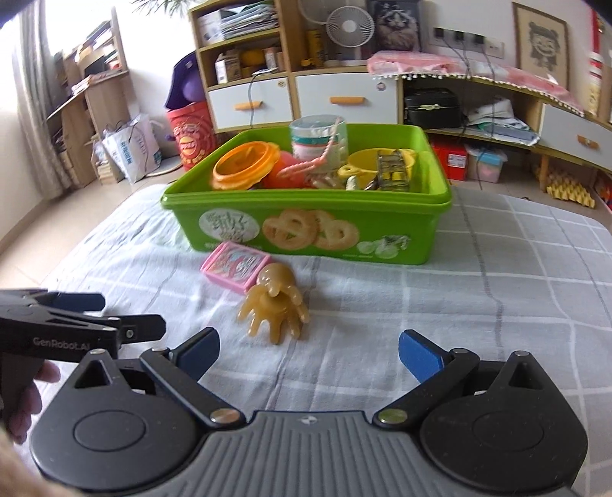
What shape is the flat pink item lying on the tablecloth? It is roughly square with rounded corners.
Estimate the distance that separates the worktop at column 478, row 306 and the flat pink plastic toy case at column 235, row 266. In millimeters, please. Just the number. 190
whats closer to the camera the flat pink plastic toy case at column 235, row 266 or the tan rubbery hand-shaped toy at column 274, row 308 tan rubbery hand-shaped toy
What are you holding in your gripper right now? I'm not holding anything; my gripper is open and empty.
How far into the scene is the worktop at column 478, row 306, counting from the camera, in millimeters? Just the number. 178
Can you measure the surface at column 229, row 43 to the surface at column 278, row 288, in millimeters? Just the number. 1147
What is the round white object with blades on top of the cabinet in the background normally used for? It is a fan, used for blowing air to keep people cool.
